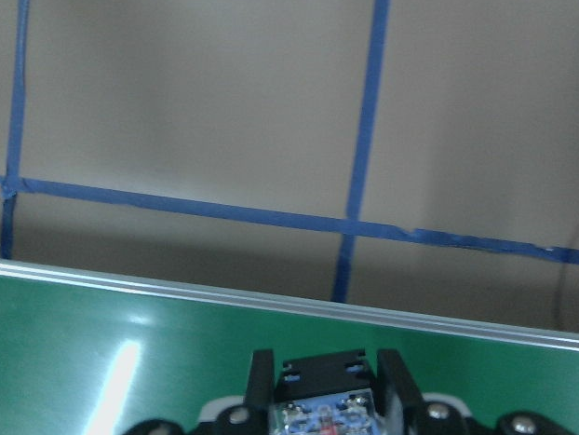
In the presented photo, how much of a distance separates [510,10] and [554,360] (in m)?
0.211

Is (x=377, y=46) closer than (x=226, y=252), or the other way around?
(x=377, y=46)

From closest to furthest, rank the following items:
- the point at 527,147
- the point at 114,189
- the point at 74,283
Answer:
the point at 74,283 → the point at 527,147 → the point at 114,189

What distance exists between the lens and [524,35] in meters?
0.273

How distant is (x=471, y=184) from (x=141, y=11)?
0.817 ft

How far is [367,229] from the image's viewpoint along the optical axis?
29.4cm

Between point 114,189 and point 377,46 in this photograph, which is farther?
point 114,189

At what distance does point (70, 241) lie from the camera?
12.35 inches

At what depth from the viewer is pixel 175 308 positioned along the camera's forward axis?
237 millimetres

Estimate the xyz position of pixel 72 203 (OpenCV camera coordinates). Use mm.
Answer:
(-155, -10, 311)

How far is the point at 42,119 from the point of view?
30.7 centimetres

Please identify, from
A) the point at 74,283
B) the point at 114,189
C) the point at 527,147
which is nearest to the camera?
the point at 74,283

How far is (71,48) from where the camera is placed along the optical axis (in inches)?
11.81

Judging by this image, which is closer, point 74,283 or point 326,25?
point 74,283

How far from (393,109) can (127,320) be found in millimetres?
208

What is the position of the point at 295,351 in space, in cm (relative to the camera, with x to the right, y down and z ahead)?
(0.3, 7.2, 23.4)

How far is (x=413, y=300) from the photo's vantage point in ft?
0.971

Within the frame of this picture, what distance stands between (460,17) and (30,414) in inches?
13.99

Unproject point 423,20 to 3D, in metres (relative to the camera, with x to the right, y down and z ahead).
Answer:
(0.086, -0.127, 0.277)

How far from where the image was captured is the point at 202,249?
0.305 meters

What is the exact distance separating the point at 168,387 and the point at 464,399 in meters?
0.161

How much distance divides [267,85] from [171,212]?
110 mm

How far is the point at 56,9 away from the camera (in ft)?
0.977
